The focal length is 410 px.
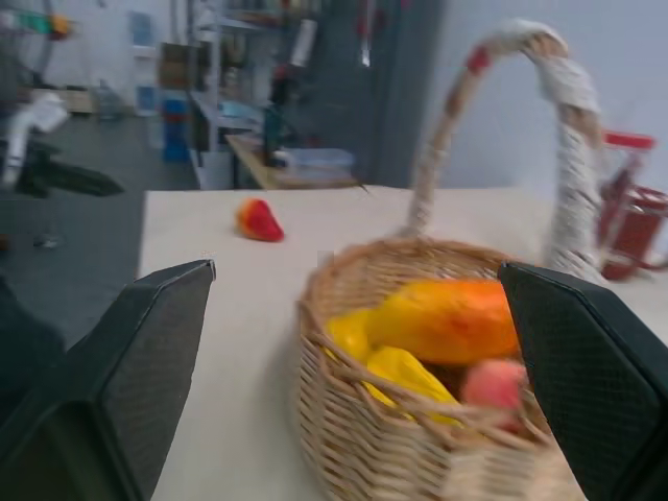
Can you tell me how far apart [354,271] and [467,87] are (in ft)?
0.493

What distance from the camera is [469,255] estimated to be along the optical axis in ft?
1.114

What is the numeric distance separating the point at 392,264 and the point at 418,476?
0.591ft

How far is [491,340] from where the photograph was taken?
0.269m

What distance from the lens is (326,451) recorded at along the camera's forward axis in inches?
8.42

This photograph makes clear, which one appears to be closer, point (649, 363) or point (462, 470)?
point (649, 363)

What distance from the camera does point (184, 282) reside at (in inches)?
3.24

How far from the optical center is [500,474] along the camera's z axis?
182 millimetres

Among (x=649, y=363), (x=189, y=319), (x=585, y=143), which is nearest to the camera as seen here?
(x=649, y=363)

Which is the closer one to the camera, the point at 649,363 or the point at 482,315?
the point at 649,363

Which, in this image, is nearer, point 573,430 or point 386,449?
point 573,430

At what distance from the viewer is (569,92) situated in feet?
0.561

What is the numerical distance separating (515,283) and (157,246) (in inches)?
18.80

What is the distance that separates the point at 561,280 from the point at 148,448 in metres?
0.080

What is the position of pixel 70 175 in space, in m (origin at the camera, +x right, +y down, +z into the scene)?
(-0.257, -0.073, 0.409)

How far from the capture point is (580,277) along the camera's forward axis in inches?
6.44

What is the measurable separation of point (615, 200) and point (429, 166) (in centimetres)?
30.1

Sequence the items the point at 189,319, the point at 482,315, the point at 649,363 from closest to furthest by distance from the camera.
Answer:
the point at 649,363
the point at 189,319
the point at 482,315

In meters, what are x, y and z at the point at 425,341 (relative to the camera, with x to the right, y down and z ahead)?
(0.064, 0.062, 0.276)

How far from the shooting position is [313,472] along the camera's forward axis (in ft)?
0.827

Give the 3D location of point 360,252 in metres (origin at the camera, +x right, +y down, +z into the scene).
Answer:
(0.024, 0.002, 0.320)

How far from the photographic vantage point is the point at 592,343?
2.67 inches

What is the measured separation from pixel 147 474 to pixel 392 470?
157 millimetres
